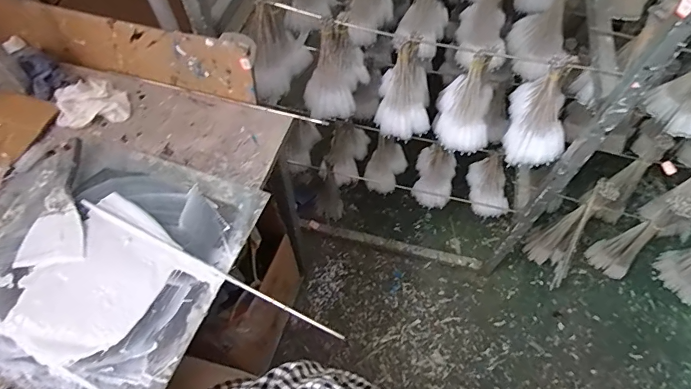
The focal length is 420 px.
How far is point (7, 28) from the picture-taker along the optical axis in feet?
2.403

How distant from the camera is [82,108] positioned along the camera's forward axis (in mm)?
694

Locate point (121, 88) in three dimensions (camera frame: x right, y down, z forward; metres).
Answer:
(-0.398, -0.189, 0.743)

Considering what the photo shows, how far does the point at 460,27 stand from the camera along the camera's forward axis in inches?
40.05

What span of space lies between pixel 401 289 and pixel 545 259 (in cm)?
43.7

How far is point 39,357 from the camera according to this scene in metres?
0.505

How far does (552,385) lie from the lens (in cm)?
113.1

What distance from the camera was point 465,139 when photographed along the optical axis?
0.855 metres

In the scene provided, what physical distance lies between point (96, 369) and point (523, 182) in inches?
38.33

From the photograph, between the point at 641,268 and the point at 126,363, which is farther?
the point at 641,268

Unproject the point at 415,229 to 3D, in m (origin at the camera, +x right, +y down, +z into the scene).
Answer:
(0.232, 0.116, 1.379)

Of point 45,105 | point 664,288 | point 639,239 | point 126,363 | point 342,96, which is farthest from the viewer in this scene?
point 664,288

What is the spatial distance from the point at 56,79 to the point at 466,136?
0.766 meters

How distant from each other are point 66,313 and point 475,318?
103.9 centimetres

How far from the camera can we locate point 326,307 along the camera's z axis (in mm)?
1242

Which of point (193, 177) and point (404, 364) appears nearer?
point (193, 177)

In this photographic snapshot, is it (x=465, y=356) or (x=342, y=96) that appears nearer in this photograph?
(x=342, y=96)

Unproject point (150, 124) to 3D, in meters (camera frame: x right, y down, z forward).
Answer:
(-0.334, -0.119, 0.713)

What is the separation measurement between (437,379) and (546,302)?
415mm

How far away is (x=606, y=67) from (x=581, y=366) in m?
0.844

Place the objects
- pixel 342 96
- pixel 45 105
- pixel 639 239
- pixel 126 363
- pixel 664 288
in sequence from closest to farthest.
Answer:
pixel 126 363, pixel 45 105, pixel 342 96, pixel 639 239, pixel 664 288

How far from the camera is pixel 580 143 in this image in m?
0.750

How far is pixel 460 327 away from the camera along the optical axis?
3.994 feet
